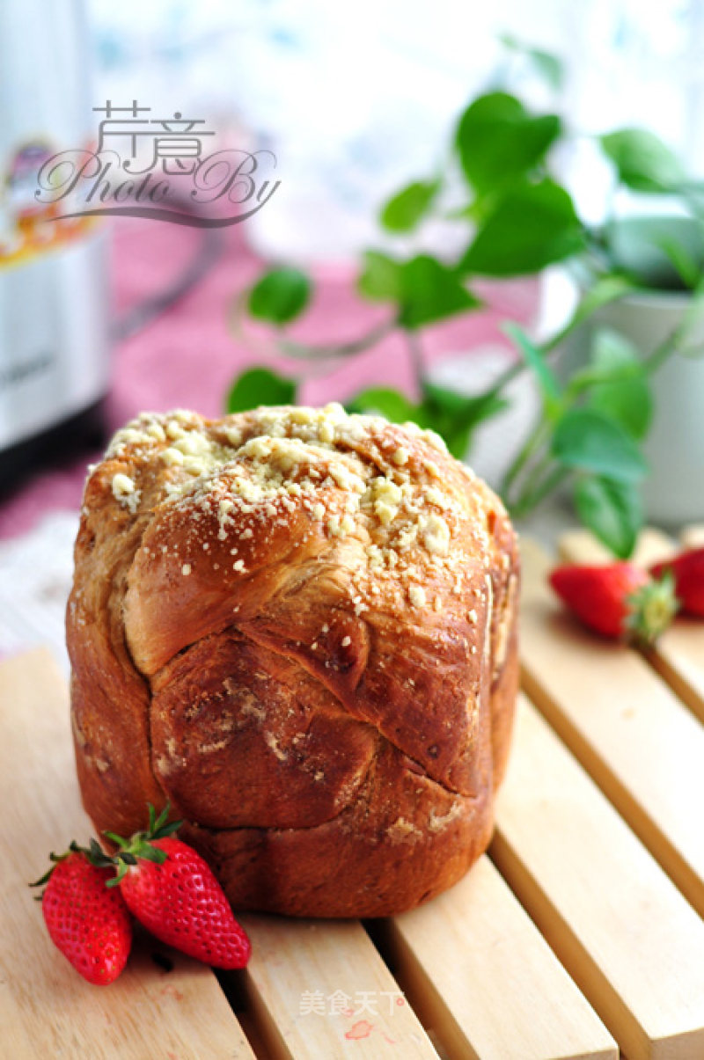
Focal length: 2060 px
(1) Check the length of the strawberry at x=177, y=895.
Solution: approximately 49 millimetres
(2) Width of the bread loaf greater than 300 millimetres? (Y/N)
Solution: N
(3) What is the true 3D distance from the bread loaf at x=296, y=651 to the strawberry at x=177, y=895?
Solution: approximately 74 millimetres
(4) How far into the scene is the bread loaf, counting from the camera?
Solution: approximately 548 millimetres
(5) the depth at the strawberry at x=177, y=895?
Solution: approximately 557 millimetres
